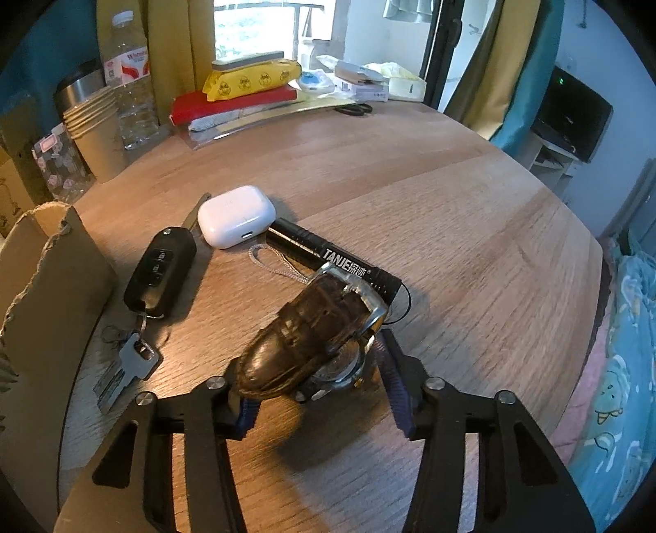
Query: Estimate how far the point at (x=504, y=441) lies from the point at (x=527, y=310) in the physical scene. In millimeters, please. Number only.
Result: 146
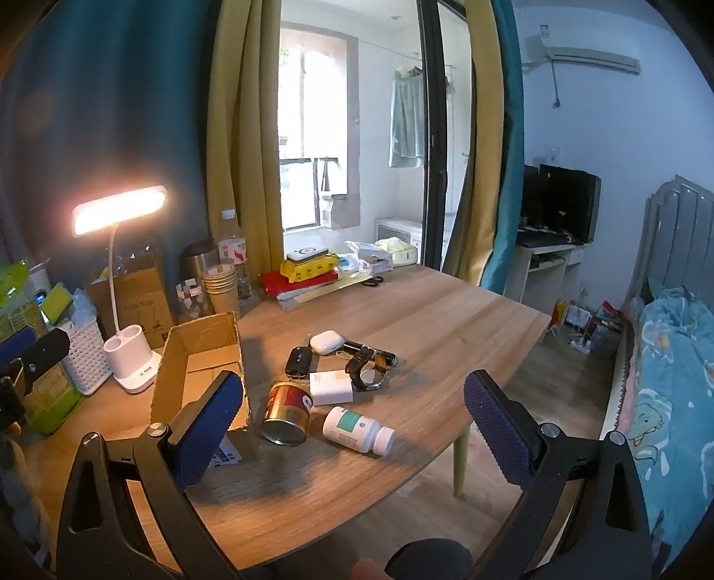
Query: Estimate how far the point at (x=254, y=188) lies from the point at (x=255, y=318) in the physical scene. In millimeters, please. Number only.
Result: 298
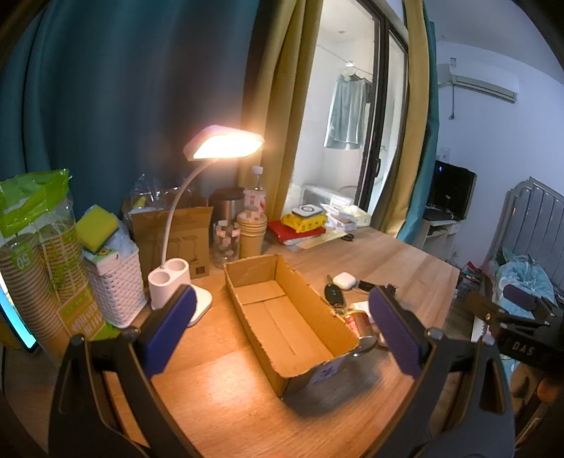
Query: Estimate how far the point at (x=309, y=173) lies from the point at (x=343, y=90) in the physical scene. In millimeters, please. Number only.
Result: 1208
